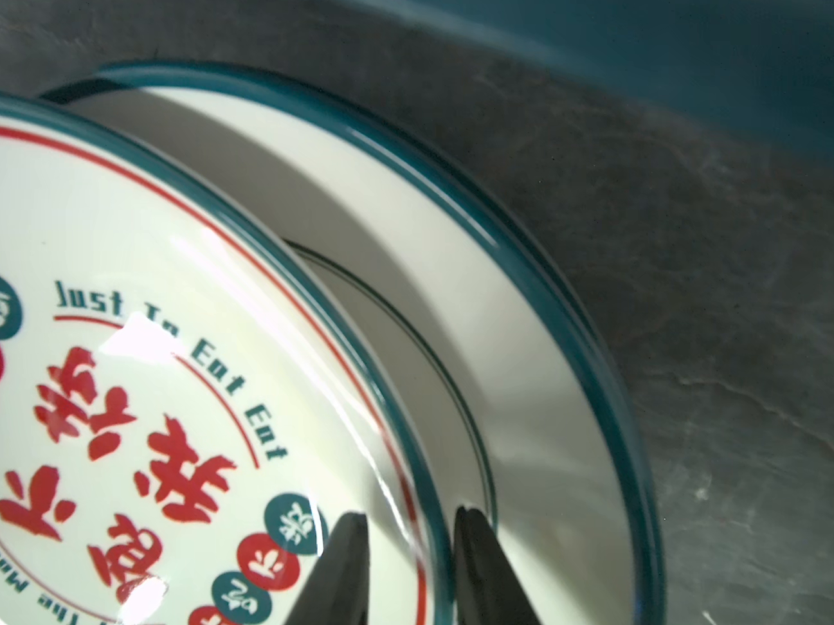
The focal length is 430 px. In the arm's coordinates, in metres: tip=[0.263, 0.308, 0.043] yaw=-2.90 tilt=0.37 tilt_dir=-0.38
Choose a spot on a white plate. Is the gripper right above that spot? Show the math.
White plate: at (467, 312)
Where the gripper would land: (402, 530)
Offset right in the image ≈ 0.011 m
Offset up in the image ≈ 0.045 m
Image right, in the arm's axes = (cos(yaw), sin(yaw)) = (cos(-2.90), sin(-2.90)) = (-0.971, -0.239)
Image up, in the arm's axes = (-sin(yaw), cos(yaw)) = (0.239, -0.971)
Move = offset right * image right + offset up * image up = 0.011 * (-0.971, -0.239) + 0.045 * (0.239, -0.971) = (0.000, -0.046) m
Target = tip + move = (0.263, 0.308) + (0.000, -0.046) = (0.263, 0.262) m
Length of the move = sqrt(0.000^2 + (-0.046)^2) = 0.046 m
Lined up (within 0.02 m)? 0.046 >= 0.02, so no
